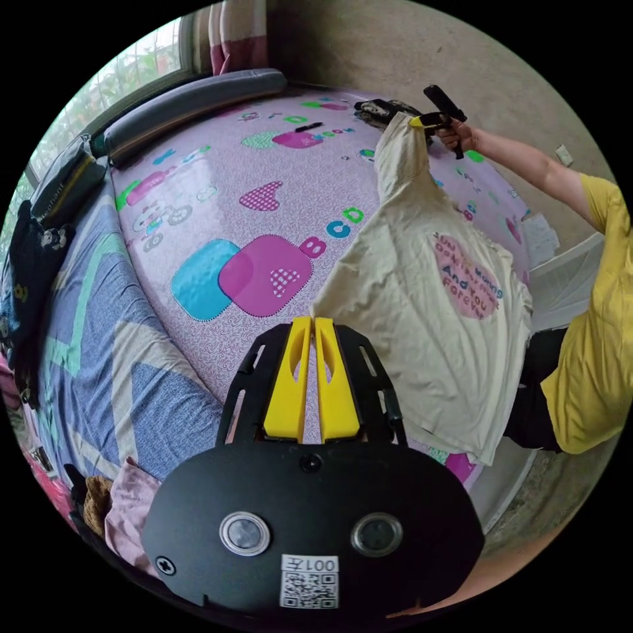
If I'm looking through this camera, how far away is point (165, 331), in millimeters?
Close to 254 mm.
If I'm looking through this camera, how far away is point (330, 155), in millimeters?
Close to 420 mm.
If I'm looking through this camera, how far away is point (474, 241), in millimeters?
Close to 402 mm.
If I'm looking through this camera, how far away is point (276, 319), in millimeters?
Close to 297 mm.
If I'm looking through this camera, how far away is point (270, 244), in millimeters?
Close to 325 mm.
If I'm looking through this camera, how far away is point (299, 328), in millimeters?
Close to 111 mm.
